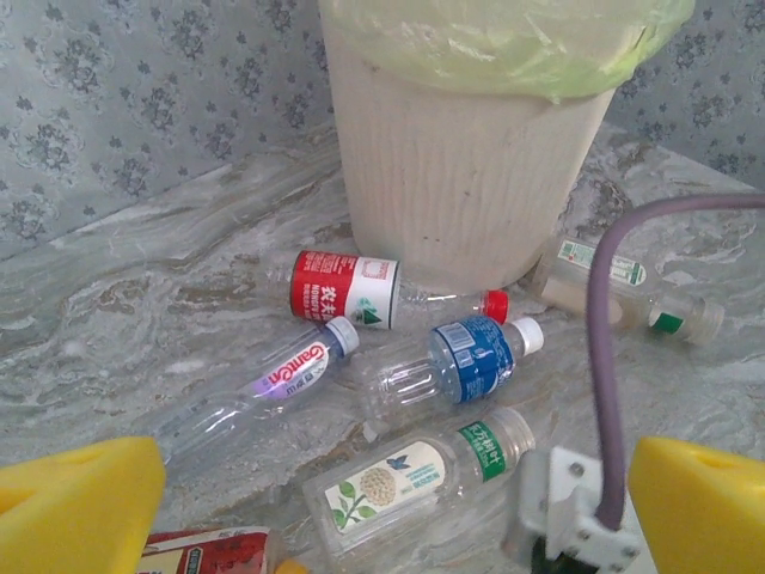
[request] A tool is carried from the pink-lettered bottle at pixel (276, 388) straight over to the green-label bottle at pixel (412, 478). Does it head right or left in the picture?
[reply] right
[request] If the photo were rotated 90 degrees clockwise, would the blue-label bottle at pixel (472, 359) appear above or below the red-label bottle at pixel (340, 287)?
[reply] below
[request] Suppose a light puff of air blows the red-label bottle at pixel (340, 287) slightly toward the camera's left. Do the red-label bottle at pixel (340, 287) and the blue-label bottle at pixel (472, 359) end up further apart or closer together?
[reply] further apart
[request] If someone who confuses left with right were asked to point at the object on the right here, which would they point at, the green-label bottle at pixel (412, 478) or the pink-lettered bottle at pixel (276, 388)?
[reply] the pink-lettered bottle
[request] With y measured downward from the top of the image, whose center has the higher y number, the pink-lettered bottle at pixel (276, 388) or the green-label bottle at pixel (412, 478)?
[reply] the green-label bottle
